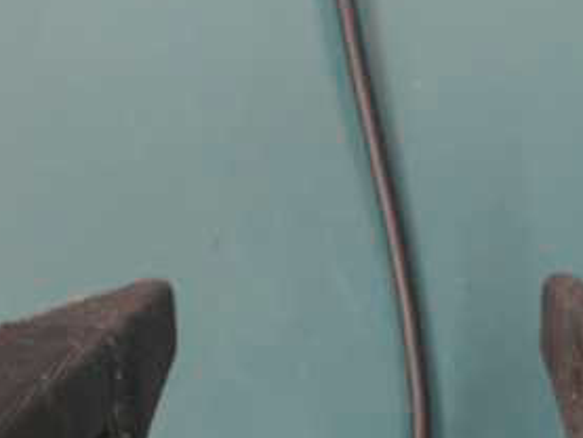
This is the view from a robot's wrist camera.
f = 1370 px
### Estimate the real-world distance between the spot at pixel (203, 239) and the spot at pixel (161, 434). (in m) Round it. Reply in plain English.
Measured point to point, the spot at pixel (203, 239) and the spot at pixel (161, 434) are 0.03 m apart.

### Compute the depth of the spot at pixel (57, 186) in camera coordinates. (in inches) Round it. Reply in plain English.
The depth of the spot at pixel (57, 186) is 9 in.

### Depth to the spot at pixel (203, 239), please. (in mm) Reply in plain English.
Along the camera's viewing axis, the spot at pixel (203, 239) is 230 mm out.

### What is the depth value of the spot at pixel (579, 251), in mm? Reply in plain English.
From where the picture was taken, the spot at pixel (579, 251) is about 231 mm away.

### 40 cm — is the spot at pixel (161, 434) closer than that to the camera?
Yes

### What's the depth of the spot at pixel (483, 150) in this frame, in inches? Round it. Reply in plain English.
The camera is separated from the spot at pixel (483, 150) by 9 in.

